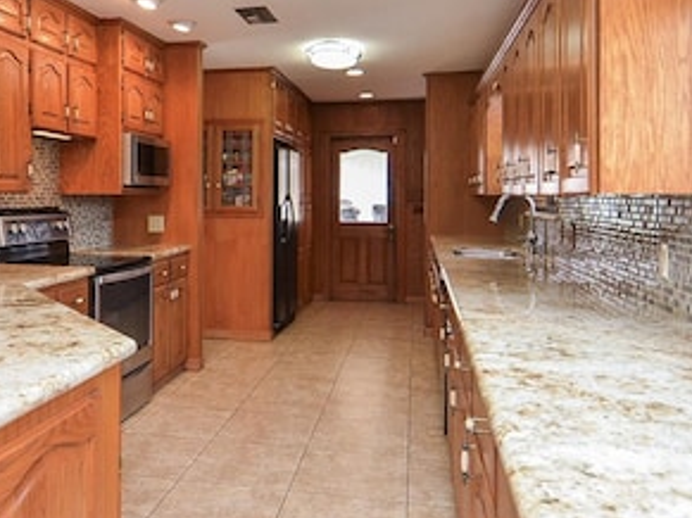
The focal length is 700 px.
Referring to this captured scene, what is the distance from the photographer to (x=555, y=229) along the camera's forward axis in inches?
167

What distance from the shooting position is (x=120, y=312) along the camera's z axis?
3.77 metres

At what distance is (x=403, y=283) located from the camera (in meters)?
8.14

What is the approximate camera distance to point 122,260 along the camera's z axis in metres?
3.98

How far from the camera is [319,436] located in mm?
3679

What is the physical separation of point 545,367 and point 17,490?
109cm

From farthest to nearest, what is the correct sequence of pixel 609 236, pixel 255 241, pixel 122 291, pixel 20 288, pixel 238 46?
pixel 255 241 → pixel 238 46 → pixel 122 291 → pixel 609 236 → pixel 20 288

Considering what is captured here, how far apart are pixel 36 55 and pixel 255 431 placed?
2299 mm

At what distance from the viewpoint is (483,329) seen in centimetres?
201

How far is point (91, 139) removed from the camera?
418 centimetres

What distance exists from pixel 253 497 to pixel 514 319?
141 cm

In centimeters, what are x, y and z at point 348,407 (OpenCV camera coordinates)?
(-1, 87, 421)

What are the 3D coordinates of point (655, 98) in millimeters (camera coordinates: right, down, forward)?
(822, -440, 2003)

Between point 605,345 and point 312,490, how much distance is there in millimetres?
1627

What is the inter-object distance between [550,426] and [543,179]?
6.23 feet

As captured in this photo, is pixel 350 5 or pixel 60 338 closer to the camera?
pixel 60 338

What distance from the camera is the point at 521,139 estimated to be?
357 cm

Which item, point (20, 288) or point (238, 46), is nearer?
point (20, 288)

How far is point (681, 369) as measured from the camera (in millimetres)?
1558

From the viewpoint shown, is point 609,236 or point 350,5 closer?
point 609,236

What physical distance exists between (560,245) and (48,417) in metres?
3.29

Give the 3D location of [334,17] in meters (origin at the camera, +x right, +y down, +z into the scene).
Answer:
(-0.09, -1.47, 4.21)

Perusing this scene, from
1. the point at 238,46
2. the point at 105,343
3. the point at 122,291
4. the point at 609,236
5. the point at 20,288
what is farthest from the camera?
the point at 238,46
